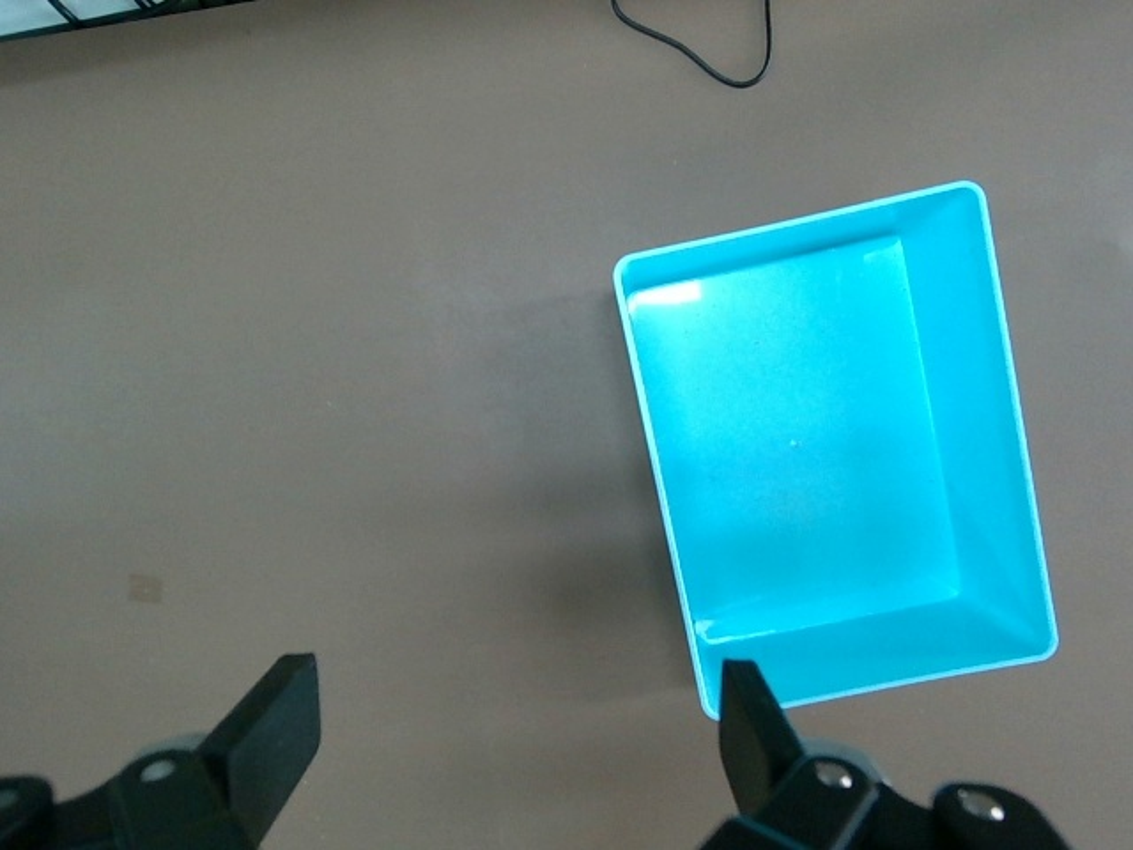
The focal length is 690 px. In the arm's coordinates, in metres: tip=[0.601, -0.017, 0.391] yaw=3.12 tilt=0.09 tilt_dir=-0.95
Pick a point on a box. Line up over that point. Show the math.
Box: pixel (813, 443)
Where the gripper would land: (579, 478)
Offset right in the image ≈ 0.186 m
Offset up in the image ≈ 0.027 m
Image right, in the arm's axes = (cos(yaw), sin(yaw)) = (cos(3.12), sin(3.12)) = (-1.000, 0.022)
Image up, in the arm's axes = (-sin(yaw), cos(yaw)) = (-0.022, -1.000)
Move = offset right * image right + offset up * image up = 0.186 * (-1.000, 0.022) + 0.027 * (-0.022, -1.000) = (-0.187, -0.023) m
New position = tip + move = (0.601, -0.017) + (-0.187, -0.023) = (0.414, -0.040) m
Distance to move = sqrt((-0.187)^2 + (-0.023)^2) = 0.188 m
Lined up already (within 0.02 m)? 0.188 >= 0.02, so no
